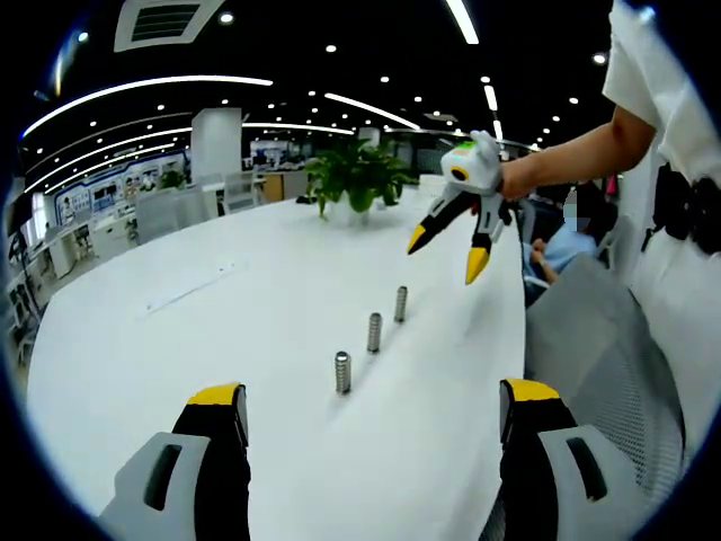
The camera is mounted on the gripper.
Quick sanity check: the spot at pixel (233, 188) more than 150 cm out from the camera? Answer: yep
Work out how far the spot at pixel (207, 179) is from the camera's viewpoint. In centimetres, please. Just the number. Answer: 316.7
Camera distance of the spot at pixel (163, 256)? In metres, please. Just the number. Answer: 0.549
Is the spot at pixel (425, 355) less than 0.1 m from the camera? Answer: nope
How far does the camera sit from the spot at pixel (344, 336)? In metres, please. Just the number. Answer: 0.328
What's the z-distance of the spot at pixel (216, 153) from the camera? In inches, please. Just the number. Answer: 160.7
